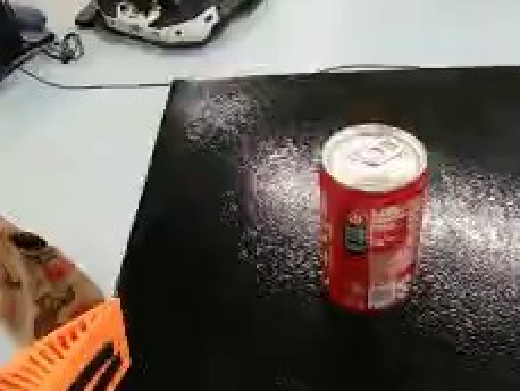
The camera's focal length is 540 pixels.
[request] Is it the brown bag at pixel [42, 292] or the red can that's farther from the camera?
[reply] the brown bag
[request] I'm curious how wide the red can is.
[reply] 5.3cm
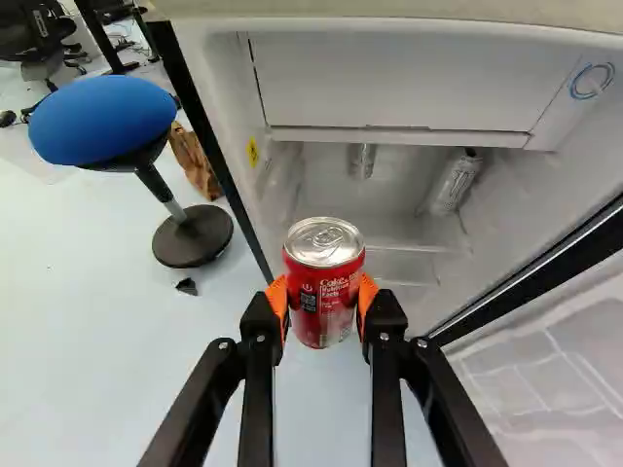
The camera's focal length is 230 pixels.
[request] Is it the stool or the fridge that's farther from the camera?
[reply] the stool
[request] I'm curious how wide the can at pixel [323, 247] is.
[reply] 4.8cm
